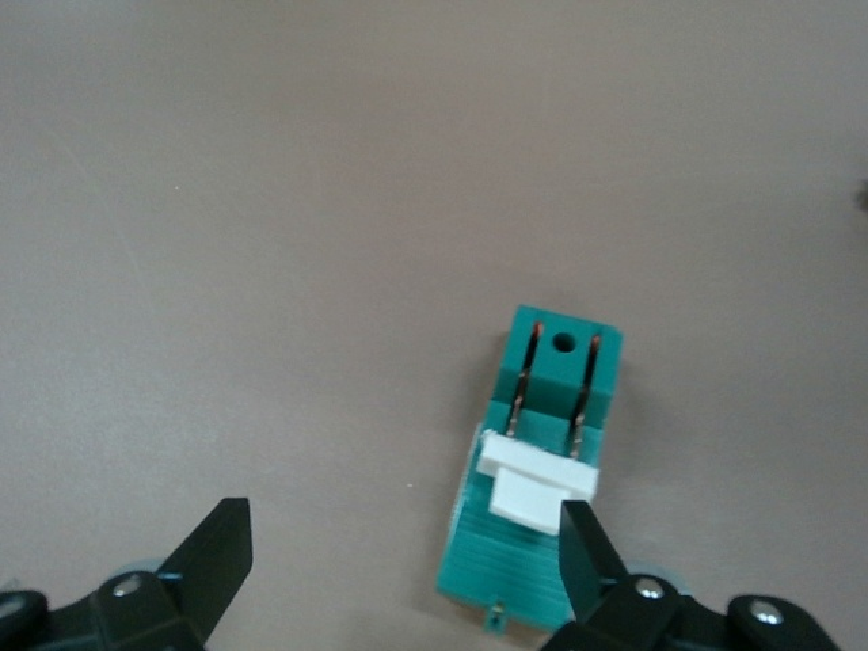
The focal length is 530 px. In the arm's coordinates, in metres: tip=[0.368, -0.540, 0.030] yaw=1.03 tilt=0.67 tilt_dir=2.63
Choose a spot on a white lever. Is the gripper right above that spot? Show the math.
White lever: at (536, 483)
Spot straight below the gripper: (414, 555)
Offset right in the image: about 0.042 m
Offset up in the image: about 0.014 m
Image right, in the arm's axes = (cos(yaw), sin(yaw)) = (cos(1.03), sin(1.03)) = (0.515, 0.857)
Image up, in the arm's axes = (-sin(yaw), cos(yaw)) = (-0.857, 0.515)
Move = offset right * image right + offset up * image up = 0.042 * (0.515, 0.857) + 0.014 * (-0.857, 0.515) = (0.010, 0.043) m
Goal = tip + move = (0.368, -0.540) + (0.010, 0.043) = (0.378, -0.497) m
Length of the move = sqrt(0.010^2 + 0.043^2) = 0.044 m
Lined up (within 0.02 m)? 0.044 >= 0.02, so no
